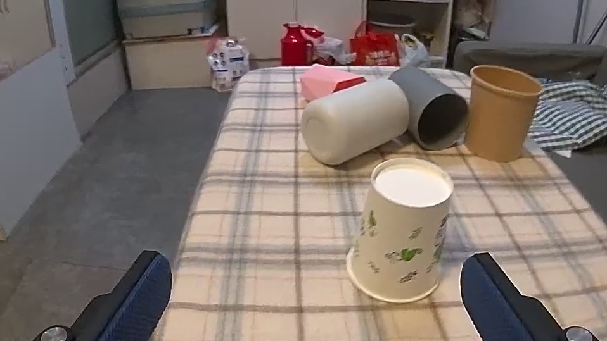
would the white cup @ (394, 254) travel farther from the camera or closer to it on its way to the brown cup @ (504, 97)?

farther

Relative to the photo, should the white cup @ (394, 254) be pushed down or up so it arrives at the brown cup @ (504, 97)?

up

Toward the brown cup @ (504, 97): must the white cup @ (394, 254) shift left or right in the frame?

right

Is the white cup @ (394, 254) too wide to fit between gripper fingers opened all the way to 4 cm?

Yes

